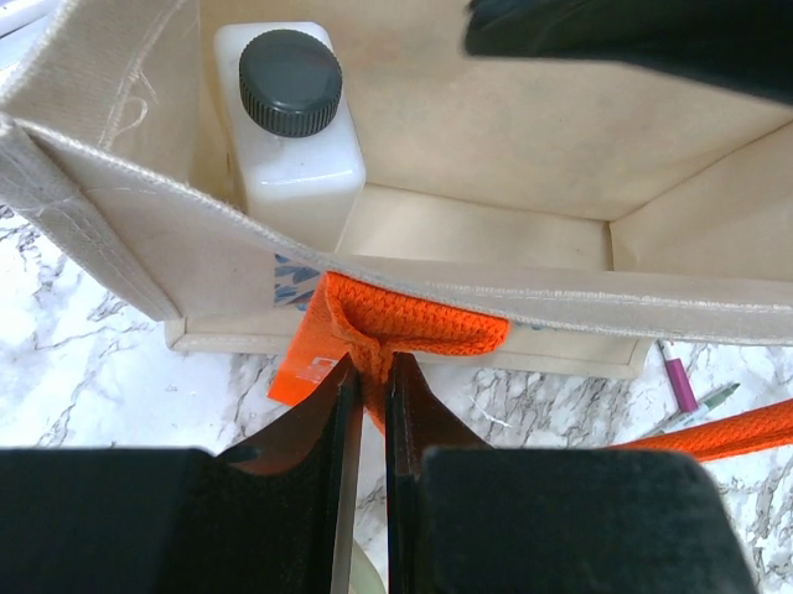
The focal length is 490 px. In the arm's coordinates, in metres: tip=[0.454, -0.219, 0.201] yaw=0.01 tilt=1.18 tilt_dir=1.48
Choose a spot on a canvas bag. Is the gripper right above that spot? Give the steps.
Canvas bag: at (599, 204)
Spot straight below the gripper: (377, 363)
Offset right in the image ≈ 0.192 m
Offset up in the image ≈ 0.147 m
Image right, in the arm's axes = (cos(yaw), sin(yaw)) = (cos(0.01), sin(0.01)) = (1.000, 0.010)
Image up, in the arm's axes = (-sin(yaw), cos(yaw)) = (-0.010, 1.000)
Move = offset right * image right + offset up * image up = 0.192 * (1.000, 0.010) + 0.147 * (-0.010, 1.000) = (0.191, 0.149) m
New position = tip + move = (0.454, -0.219) + (0.191, 0.149) = (0.645, -0.070) m
Distance to move = sqrt(0.191^2 + 0.149^2) = 0.242 m
Lined up (within 0.02 m)? 0.242 >= 0.02, so no
